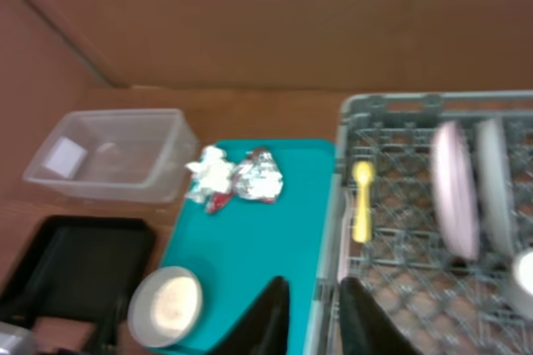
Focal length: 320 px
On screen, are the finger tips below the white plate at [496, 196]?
yes
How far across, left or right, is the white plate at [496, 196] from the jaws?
right by 198 millimetres
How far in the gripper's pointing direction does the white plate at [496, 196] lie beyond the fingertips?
234 millimetres
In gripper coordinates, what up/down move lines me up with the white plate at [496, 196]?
down by 92 millimetres
